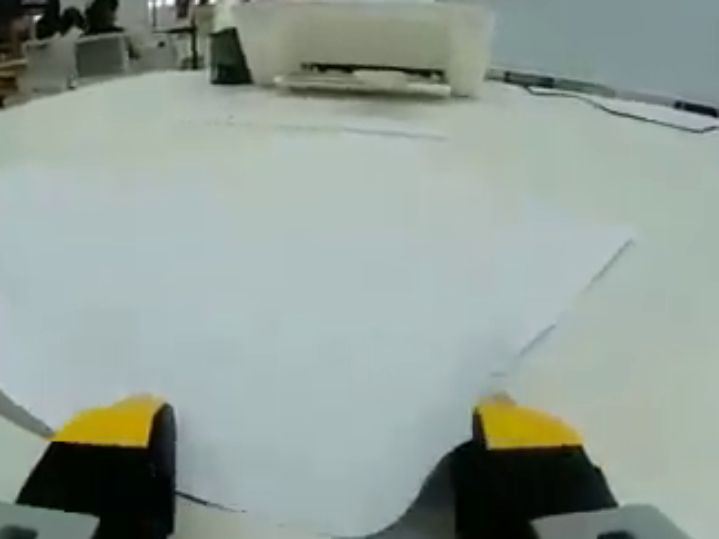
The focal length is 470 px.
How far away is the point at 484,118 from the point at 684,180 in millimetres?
267

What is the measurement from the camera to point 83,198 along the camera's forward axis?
0.891 feet

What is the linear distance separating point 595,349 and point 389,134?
0.34m

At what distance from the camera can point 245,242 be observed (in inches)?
9.05

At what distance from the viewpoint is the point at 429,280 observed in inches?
8.07

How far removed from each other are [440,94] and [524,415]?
0.60 metres

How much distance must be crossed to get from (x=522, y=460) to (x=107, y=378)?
125 mm

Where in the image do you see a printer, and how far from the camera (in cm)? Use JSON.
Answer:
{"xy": [360, 45], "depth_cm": 69.4}

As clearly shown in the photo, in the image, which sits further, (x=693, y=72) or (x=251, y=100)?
(x=693, y=72)

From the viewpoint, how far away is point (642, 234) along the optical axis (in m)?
0.25

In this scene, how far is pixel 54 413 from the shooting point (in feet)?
0.39

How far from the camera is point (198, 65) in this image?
11.054 feet

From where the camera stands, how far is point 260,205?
274mm

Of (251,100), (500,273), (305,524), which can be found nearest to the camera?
(305,524)

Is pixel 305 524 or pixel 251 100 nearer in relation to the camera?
pixel 305 524

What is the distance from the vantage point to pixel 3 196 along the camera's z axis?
0.27m

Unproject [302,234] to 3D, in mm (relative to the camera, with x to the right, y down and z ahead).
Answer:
(-29, -18, 241)

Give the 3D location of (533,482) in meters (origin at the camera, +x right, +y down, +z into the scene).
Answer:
(0.034, 0.042, 0.080)
